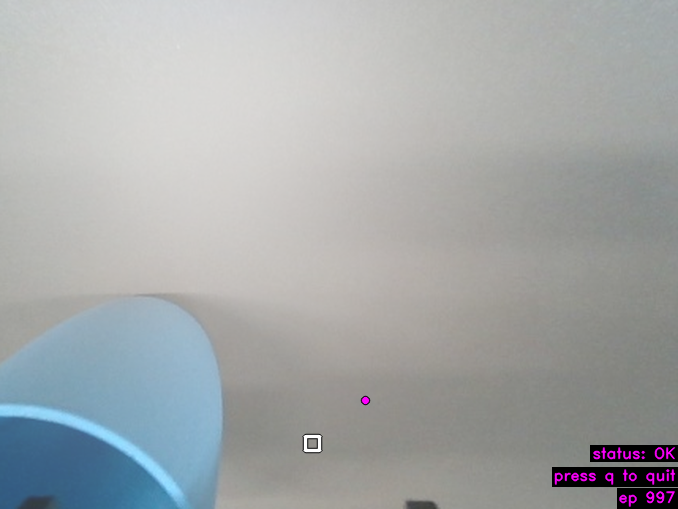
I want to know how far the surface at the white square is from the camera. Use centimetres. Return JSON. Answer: {"answer_cm": 24.4}
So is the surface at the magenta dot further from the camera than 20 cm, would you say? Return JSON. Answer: {"answer": true}
